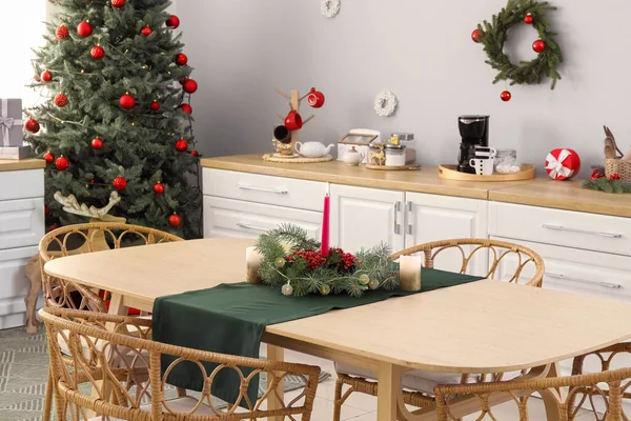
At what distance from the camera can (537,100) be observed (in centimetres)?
617

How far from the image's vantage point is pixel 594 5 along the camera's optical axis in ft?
19.2

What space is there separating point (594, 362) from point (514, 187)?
846mm

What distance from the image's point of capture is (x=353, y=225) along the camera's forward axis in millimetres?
6188

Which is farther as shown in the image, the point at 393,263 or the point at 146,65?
the point at 146,65

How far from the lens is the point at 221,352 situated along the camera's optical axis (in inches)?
130

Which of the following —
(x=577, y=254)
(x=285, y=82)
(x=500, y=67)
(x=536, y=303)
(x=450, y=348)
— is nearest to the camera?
(x=450, y=348)

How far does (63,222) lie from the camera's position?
692 cm

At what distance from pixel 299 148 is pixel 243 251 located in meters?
2.70

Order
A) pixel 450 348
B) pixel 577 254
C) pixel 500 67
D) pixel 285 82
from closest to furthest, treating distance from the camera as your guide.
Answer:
pixel 450 348 < pixel 577 254 < pixel 500 67 < pixel 285 82

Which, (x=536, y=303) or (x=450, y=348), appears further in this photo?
(x=536, y=303)

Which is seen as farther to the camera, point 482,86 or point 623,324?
point 482,86

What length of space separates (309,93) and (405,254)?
8.80 feet

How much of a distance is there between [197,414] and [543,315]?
2.92ft

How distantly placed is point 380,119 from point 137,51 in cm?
128

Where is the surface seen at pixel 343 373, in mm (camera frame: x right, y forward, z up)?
(80, 3956, -468)

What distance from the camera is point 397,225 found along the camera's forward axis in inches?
234

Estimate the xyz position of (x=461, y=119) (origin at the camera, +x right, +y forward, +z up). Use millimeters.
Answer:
(643, 6066, 402)

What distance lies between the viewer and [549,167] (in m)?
5.90

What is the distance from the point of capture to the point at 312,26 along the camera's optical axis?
7386 millimetres

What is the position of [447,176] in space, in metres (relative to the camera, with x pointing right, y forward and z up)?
(0.58, 6.02, 0.15)

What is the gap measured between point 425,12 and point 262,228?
1.32 meters

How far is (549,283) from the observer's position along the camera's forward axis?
529cm
